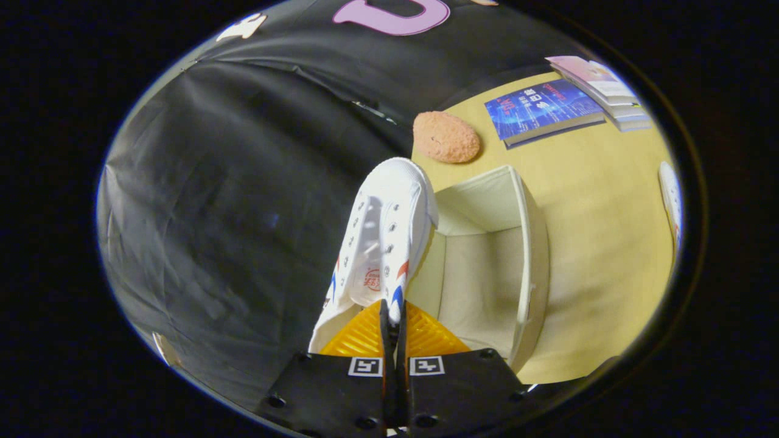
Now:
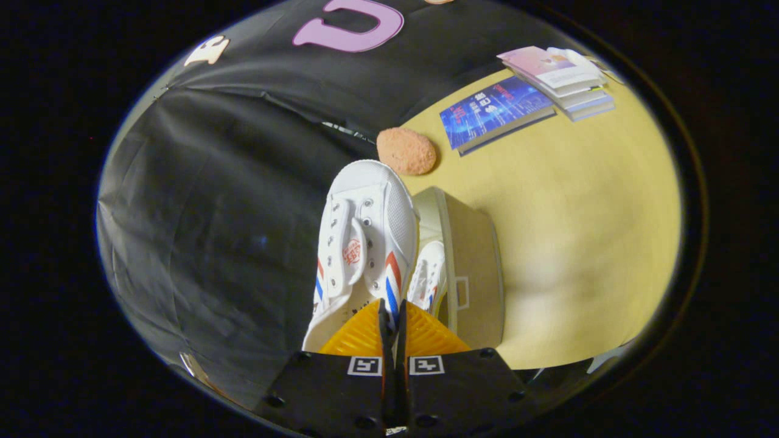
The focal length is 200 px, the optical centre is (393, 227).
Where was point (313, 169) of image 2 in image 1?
[338, 147]
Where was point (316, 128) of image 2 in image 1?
[347, 107]
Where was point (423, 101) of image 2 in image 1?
[466, 90]
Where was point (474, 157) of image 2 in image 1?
[522, 152]
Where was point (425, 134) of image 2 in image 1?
[467, 122]
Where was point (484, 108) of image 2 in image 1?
[535, 103]
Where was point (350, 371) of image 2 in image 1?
on the gripper
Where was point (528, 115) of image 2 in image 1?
[582, 117]
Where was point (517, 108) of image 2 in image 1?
[570, 108]
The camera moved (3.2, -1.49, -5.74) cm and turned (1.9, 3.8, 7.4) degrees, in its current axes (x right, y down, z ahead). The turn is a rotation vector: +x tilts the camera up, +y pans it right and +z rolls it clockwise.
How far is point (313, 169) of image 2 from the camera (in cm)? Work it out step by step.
Same point in image 1: (338, 147)
Lens distortion: too large to triangulate
Depth by eye ~ 61.9 cm
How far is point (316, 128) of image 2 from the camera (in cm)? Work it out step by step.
Same point in image 1: (347, 107)
Lens distortion: too large to triangulate
Depth by eye ~ 64.8 cm
